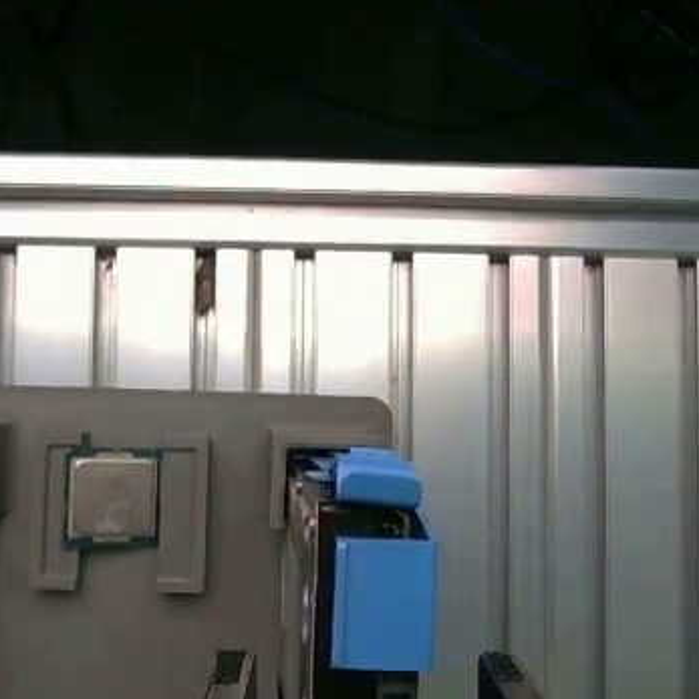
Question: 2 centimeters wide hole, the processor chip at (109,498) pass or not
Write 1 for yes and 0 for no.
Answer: 0

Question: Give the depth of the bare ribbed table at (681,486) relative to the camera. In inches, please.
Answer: 12.9 inches, roughly.

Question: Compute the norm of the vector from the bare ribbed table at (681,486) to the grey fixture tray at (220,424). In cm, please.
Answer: My estimate is 19.0 centimeters.

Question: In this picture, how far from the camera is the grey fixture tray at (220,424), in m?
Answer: Estimated at 0.310 meters.

